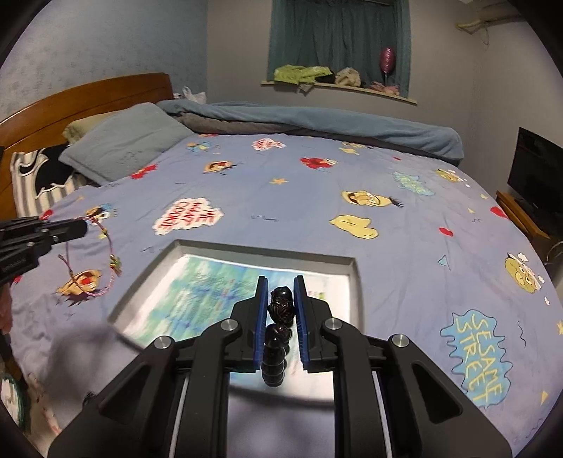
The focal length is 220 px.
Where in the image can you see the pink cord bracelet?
(102, 260)

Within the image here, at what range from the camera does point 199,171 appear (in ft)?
2.247

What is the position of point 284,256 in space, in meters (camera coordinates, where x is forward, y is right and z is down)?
(0.311, 0.008, 0.037)

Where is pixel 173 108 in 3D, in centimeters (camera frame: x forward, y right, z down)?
(113.3, -69.2, -80.6)

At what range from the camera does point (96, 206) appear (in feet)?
1.610

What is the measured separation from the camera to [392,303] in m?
0.257

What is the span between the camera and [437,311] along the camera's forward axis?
0.758ft

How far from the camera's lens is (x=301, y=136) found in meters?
1.044

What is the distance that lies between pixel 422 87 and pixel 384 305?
2.349 m

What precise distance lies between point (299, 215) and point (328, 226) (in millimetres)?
69

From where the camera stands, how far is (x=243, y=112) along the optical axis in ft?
3.562

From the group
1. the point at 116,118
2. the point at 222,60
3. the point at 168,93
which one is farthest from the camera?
the point at 222,60

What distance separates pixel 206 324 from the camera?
0.244m

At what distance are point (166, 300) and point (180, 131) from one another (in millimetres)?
1109

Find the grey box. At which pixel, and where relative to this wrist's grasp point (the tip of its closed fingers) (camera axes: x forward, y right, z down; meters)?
(351, 267), offset (0.159, 0.100, 0.014)

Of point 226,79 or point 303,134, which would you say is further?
point 226,79

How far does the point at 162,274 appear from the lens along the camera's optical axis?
1.017 ft

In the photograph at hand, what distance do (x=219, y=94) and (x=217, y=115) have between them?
1.316 metres

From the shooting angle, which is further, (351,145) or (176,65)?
(176,65)
